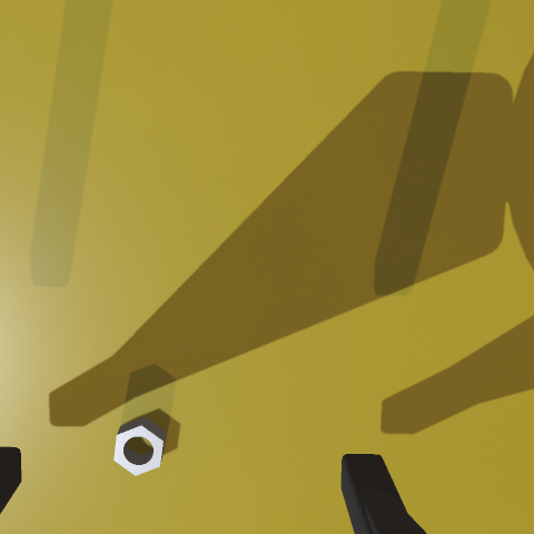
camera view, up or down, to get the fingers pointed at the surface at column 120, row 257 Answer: up
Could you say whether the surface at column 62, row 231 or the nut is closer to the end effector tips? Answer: nut
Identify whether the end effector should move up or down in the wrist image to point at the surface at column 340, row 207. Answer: up
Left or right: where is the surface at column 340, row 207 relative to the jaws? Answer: right
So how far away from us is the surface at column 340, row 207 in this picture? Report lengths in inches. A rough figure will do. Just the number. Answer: 6
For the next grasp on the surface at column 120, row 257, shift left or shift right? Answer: left
